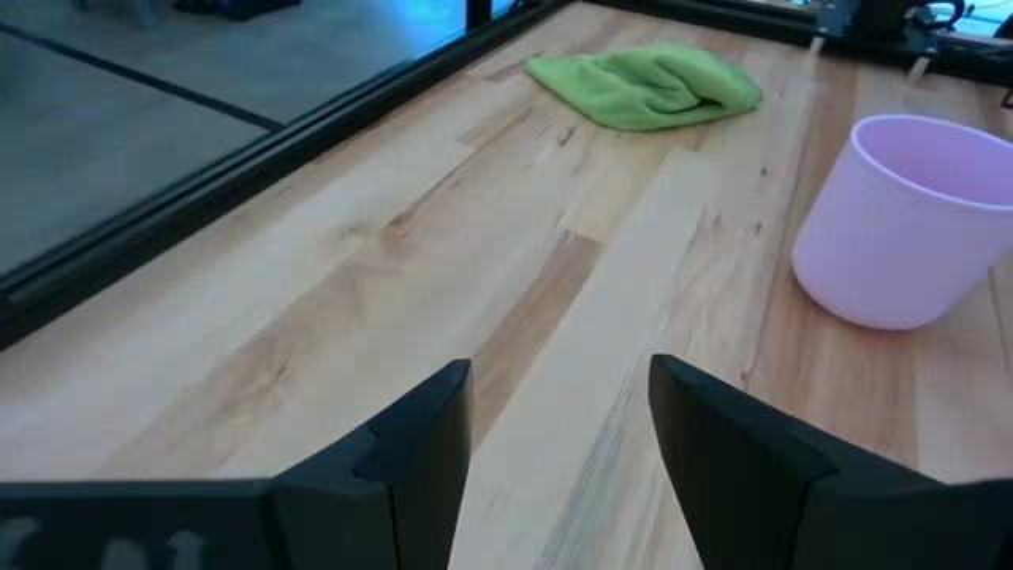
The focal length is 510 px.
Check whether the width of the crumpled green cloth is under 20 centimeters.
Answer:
yes
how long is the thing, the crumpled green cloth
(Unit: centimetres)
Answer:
17.6 centimeters
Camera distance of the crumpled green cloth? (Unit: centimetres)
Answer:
42.6 centimeters
